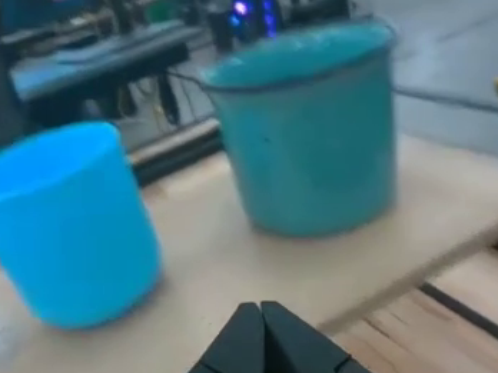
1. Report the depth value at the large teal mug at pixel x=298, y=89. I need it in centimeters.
21.9 cm.
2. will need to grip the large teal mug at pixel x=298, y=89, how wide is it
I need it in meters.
0.090 m.
